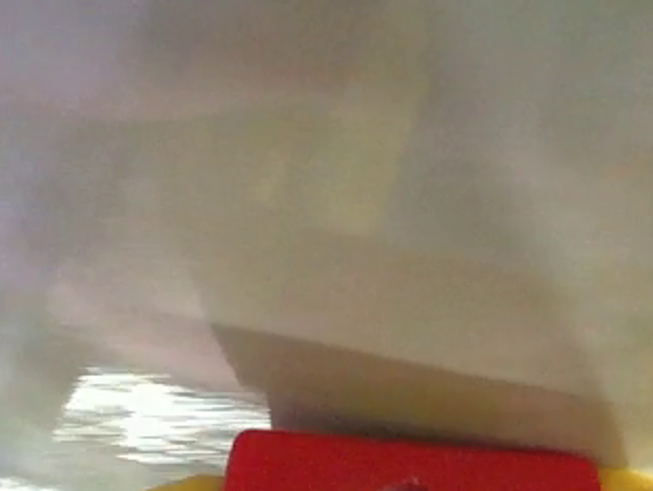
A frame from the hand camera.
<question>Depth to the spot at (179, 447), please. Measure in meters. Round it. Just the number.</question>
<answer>0.11</answer>
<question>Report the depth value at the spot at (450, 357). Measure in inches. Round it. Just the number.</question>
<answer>3</answer>
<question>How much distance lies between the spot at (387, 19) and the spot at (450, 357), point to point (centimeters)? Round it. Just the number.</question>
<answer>4</answer>
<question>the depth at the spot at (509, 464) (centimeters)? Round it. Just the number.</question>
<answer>8</answer>
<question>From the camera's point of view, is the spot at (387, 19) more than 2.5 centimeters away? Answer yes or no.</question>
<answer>yes</answer>
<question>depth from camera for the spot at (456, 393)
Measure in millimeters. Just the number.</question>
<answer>77</answer>
